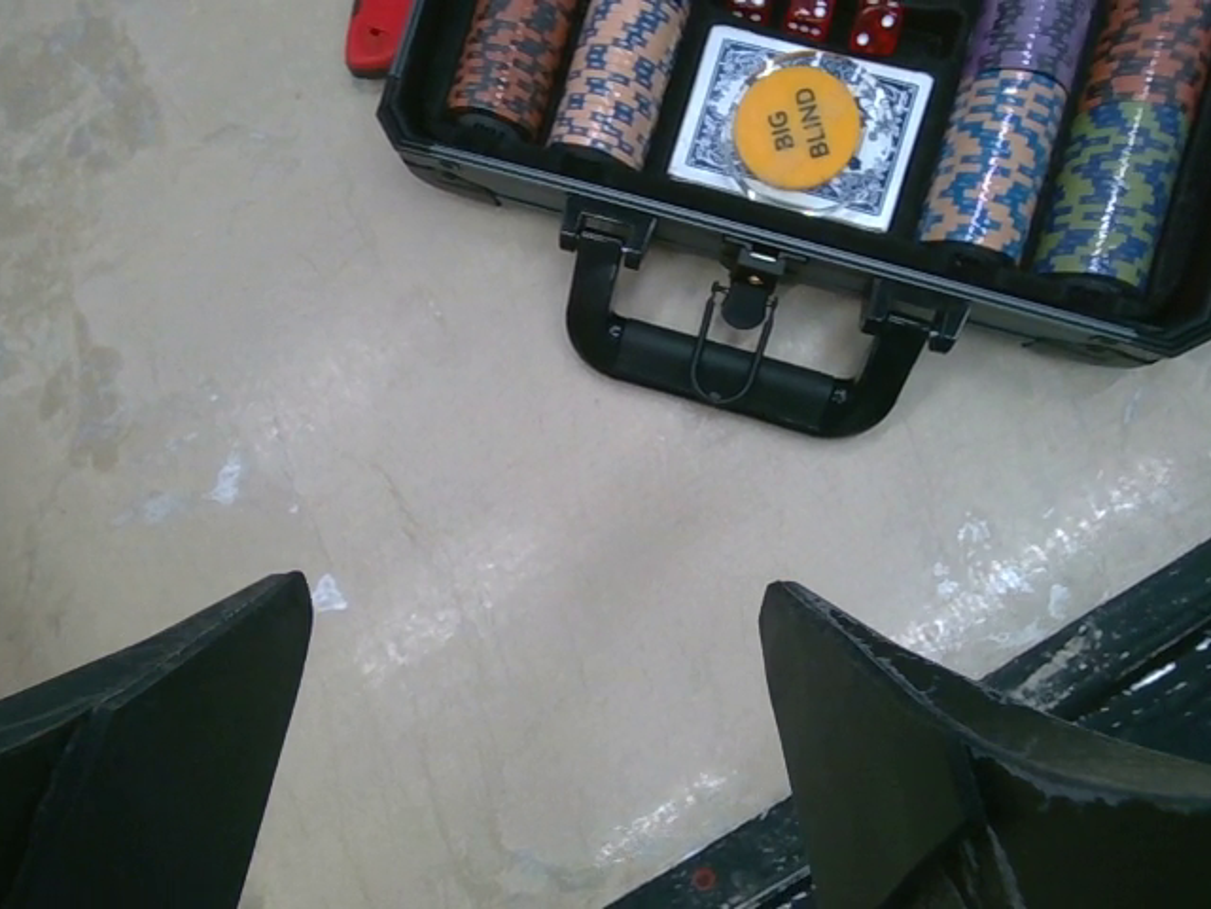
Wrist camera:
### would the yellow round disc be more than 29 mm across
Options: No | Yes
Yes

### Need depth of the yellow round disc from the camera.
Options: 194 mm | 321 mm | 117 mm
321 mm

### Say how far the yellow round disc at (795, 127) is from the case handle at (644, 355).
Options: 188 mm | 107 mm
107 mm

